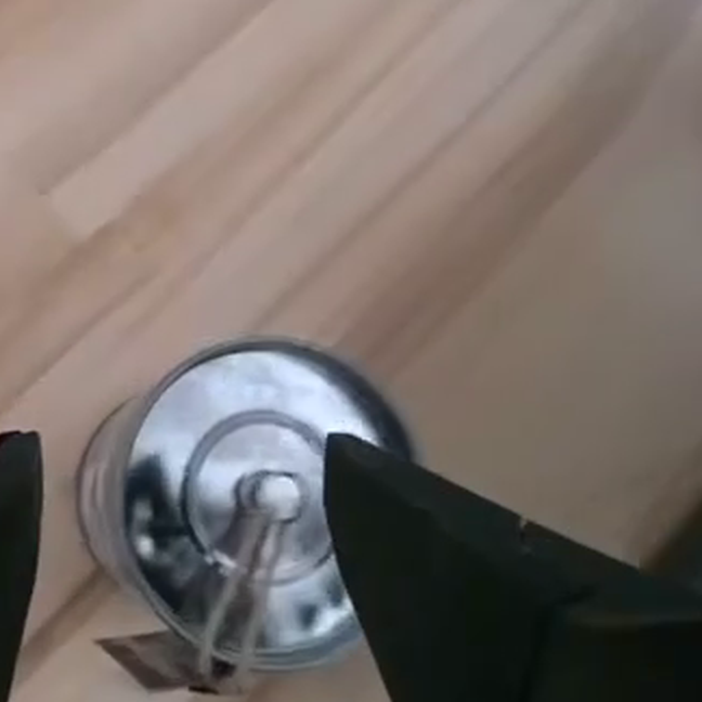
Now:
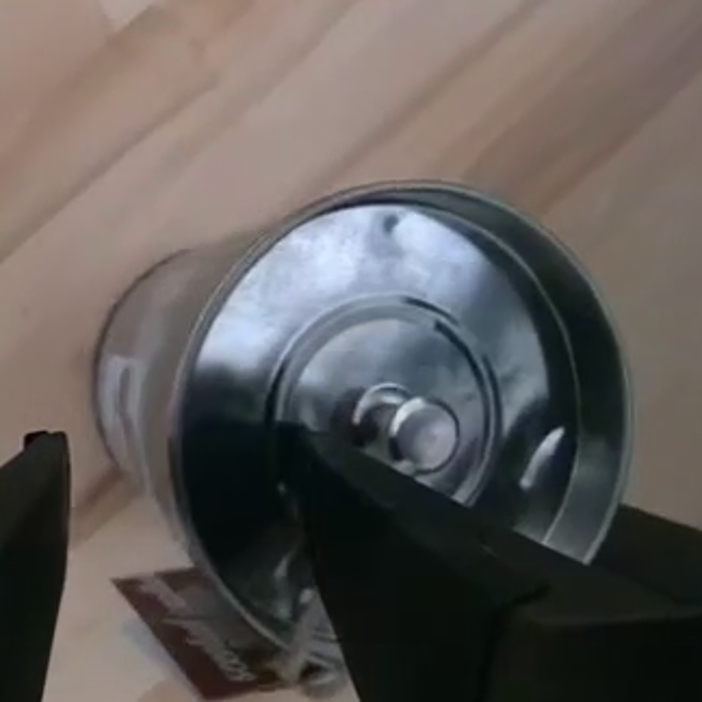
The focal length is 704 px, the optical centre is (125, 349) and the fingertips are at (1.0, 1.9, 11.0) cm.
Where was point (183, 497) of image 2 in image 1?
[132, 553]
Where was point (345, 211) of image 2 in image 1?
[223, 363]
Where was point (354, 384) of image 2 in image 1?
[240, 469]
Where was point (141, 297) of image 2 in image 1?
[108, 426]
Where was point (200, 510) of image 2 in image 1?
[146, 562]
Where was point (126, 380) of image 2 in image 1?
[95, 480]
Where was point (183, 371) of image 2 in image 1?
[122, 462]
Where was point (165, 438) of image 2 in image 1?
[118, 513]
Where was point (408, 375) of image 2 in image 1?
[275, 461]
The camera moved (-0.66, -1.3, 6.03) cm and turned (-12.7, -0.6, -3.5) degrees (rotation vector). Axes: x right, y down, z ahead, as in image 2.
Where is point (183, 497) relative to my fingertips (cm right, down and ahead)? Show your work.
Same point in image 1: (132, 553)
Lens distortion: small
Corrected for the turn = (132, 553) rotated by (12.7, 0.6, 3.5) degrees = (132, 392)
Shift in y = 392 - 497 = -105 px
Pixels from centre = 392 - 349 = 43 px
Depth = (focal length · move down - pixels from centre · move ahead) / shift = (704 · (-1.3) - 43 · 6.03) / (-105) = (-915.2 - 259.29) / (-105) = -1174.49 / (-105) = 11.2 cm
Right of the camera = (x - centre x) · depth / focal length = (183 - 125) · 11.2 / 704 = 0.9 cm
Down from the camera = (y - centre y) · depth / focal length = (497 - 349) · 11.2 / 704 = 2.4 cm
Offset = (right, down, depth) - fingertips = (0.9, 2.4, 11.2) - (1.0, 1.9, 11.0) = (-0.1, 0.5, 0.2) cm
If I closed now, would that point be between the fingertips? yes
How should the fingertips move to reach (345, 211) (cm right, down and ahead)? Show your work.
Same point in image 1: (223, 363)
Lens distortion: small
Corrected for the turn = (223, 363) rotated by (12.7, 0.6, 3.5) degrees = (236, 211)
Shift in x = 236 - 345 = -109 px
Pixels from centre = 236 - 125 = 111 px
Depth = (focal length · move right - pixels from centre · move ahead) / shift = (704 · (-0.66) - 111 · 6.03) / (-109) = (-464.64 - 669.33) / (-109) = -1133.97 / (-109) = 10.4 cm
Right of the camera = (x - centre x) · depth / focal length = (345 - 125) · 10.4 / 704 = 3.2 cm
Down from the camera = (y - centre y) · depth / focal length = (211 - 349) · 10.4 / 704 = -2.0 cm
Offset = (right, down, depth) - fingertips = (3.2, -2.0, 10.4) - (1.0, 1.9, 11.0) = (2.2, -3.9, -0.6) cm
If I closed now, would that point be between the fingertips? no
